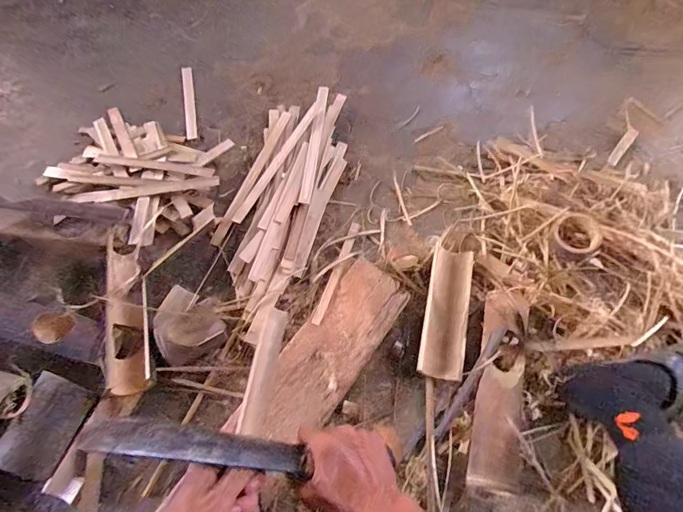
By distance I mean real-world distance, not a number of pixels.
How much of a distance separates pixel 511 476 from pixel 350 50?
100.6cm

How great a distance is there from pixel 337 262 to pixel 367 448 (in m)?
0.389

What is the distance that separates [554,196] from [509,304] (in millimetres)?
271

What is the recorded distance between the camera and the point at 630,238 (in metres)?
0.738

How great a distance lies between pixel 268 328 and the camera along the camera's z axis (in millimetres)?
478

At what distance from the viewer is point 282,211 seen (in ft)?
2.530

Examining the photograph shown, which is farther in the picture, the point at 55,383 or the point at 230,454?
the point at 55,383

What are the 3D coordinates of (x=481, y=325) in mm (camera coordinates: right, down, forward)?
(246, 122, 702)

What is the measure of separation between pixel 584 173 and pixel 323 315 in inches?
24.45

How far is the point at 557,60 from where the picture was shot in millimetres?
1007

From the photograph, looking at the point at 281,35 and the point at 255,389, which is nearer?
the point at 255,389

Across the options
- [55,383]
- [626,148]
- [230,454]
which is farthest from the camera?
[626,148]

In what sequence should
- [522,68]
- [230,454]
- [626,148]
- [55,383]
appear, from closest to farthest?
[230,454] < [55,383] < [626,148] < [522,68]

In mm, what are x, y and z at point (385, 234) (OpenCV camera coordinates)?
(89, -43, 797)

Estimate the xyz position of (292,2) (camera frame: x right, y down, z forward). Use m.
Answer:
(-0.145, -0.751, 1.181)

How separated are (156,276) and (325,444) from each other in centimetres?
47.9

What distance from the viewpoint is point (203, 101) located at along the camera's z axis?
941 mm

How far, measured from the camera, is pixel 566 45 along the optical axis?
1.026 metres

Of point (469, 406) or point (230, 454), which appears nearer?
point (230, 454)

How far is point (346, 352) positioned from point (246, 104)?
63.7cm

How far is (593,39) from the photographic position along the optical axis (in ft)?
3.415

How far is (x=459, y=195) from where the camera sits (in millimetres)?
828

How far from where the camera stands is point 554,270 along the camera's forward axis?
74.3 centimetres
